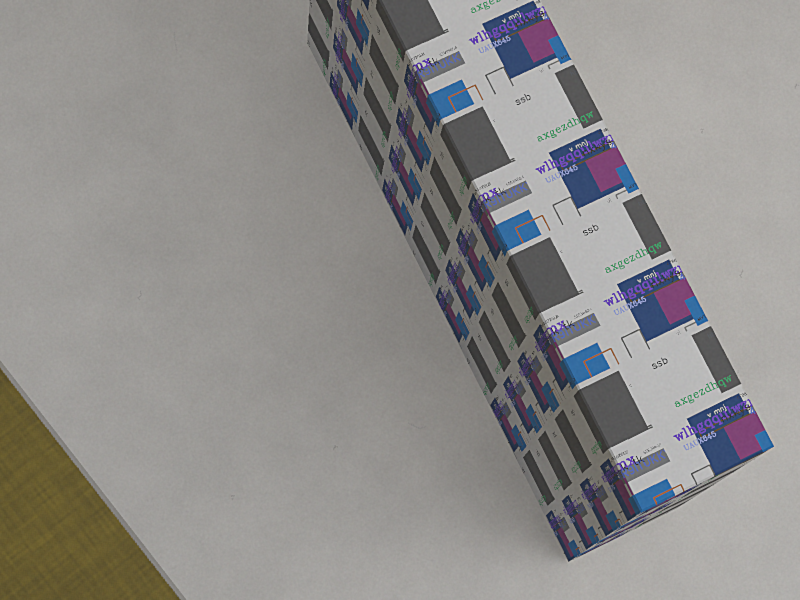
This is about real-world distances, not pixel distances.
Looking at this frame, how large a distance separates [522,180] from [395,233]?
0.22 meters

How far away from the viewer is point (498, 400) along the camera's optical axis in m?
1.03

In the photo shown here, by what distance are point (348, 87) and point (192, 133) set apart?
0.09 m

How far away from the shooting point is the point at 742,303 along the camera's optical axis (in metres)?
1.08

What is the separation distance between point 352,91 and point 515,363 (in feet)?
0.54

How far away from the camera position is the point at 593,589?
104.9 centimetres

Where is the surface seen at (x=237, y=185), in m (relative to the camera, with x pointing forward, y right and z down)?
(1.079, -0.079, -0.056)

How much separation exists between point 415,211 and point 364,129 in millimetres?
56

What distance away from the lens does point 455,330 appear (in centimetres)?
105.9

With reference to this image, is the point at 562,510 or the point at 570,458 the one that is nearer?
the point at 570,458

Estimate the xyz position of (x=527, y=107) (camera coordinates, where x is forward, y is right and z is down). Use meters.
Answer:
(0.876, 0.050, -0.076)

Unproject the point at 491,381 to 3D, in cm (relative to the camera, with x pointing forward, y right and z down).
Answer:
(102.8, 4.2, 3.8)

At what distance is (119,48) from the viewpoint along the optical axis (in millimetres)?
1090

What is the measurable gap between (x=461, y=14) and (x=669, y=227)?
0.802 feet

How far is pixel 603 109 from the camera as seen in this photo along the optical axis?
1.10 metres

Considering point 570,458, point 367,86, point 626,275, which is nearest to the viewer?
point 626,275

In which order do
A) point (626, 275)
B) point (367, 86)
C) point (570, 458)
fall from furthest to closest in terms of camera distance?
point (367, 86), point (570, 458), point (626, 275)

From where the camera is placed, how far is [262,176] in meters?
1.08

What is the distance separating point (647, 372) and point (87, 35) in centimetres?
37.6

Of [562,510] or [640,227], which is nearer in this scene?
[640,227]

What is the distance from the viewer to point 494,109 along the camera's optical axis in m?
0.88

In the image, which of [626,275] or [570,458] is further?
[570,458]

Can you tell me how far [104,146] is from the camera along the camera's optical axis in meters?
1.08
